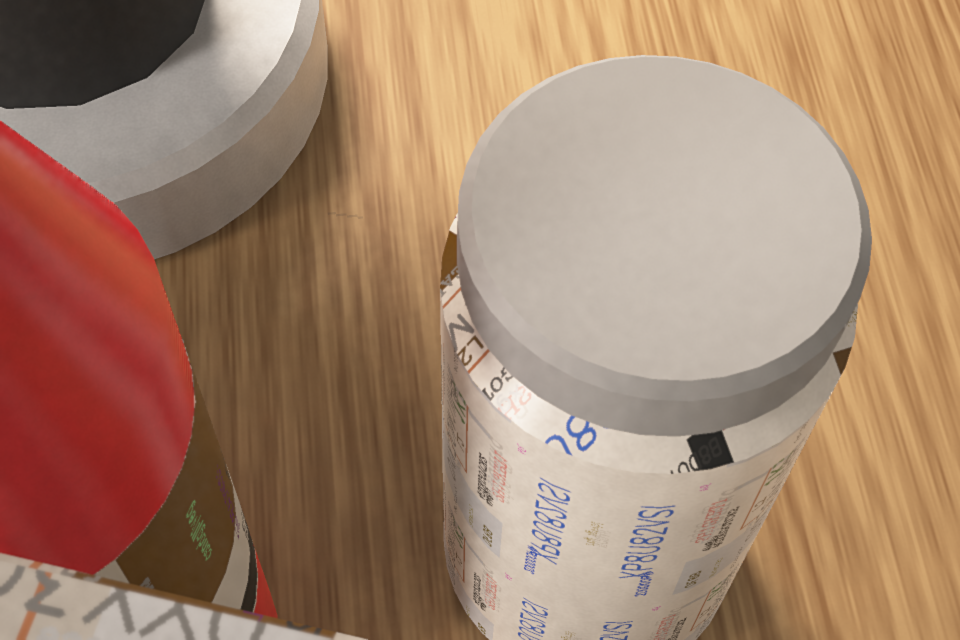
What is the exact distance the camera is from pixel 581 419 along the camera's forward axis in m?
0.197

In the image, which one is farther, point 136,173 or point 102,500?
point 136,173

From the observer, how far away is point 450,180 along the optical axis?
362mm

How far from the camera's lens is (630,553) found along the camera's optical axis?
22.5cm

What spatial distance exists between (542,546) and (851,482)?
4.60 inches

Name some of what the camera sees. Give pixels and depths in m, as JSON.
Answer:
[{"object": "jar", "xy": [636, 342], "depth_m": 0.185}]

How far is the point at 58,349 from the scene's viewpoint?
16.0cm

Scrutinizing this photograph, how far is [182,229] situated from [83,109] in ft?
0.119

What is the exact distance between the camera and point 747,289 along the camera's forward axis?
189 millimetres

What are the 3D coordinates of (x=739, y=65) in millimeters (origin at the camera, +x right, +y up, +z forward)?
(71, 70, 382)

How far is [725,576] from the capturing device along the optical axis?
258 mm

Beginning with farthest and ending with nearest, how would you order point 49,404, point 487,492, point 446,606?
point 446,606, point 487,492, point 49,404

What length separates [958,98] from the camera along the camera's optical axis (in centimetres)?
37.8

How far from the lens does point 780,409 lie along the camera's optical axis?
0.653 feet

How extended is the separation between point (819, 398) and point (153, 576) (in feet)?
0.329

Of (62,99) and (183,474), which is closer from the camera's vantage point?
(183,474)

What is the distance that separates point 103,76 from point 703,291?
187 mm

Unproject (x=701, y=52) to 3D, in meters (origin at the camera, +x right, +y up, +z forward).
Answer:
(0.061, 0.074, 0.384)
